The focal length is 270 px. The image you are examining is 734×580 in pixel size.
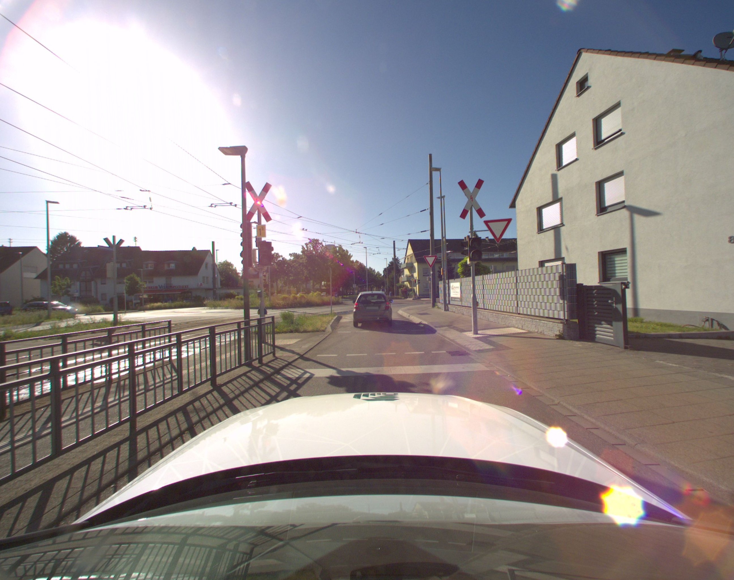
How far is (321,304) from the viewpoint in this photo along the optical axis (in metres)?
28.9

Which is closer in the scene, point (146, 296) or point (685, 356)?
point (685, 356)

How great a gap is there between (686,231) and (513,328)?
6186 millimetres

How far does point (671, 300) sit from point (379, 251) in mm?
24851

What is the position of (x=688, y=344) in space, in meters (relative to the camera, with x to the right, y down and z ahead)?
(6.95, 1.21, 6.02)

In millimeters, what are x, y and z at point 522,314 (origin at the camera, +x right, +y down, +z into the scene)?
(4928, 846, 9007)

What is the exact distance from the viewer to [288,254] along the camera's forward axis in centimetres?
7808

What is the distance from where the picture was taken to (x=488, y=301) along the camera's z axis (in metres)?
11.3

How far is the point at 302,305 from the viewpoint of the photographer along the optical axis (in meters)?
27.3

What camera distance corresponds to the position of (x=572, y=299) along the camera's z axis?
6.96 m

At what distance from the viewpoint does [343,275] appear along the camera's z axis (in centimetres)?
7211

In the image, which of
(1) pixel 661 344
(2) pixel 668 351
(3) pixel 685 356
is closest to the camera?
(3) pixel 685 356

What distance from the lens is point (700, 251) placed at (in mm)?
8407

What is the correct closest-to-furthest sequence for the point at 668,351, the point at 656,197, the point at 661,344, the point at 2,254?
the point at 668,351, the point at 661,344, the point at 656,197, the point at 2,254

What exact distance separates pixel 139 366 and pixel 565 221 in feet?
53.4

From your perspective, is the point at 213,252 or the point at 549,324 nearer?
the point at 549,324

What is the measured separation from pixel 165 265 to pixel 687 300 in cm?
6449

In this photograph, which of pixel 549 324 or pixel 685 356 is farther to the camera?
pixel 549 324

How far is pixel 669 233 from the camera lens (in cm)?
916

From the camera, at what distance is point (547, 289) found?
7.69 m

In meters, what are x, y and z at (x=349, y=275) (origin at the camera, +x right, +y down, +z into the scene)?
(-6.56, -3.67, 78.85)

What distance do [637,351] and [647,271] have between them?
660 centimetres

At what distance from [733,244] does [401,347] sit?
9730mm
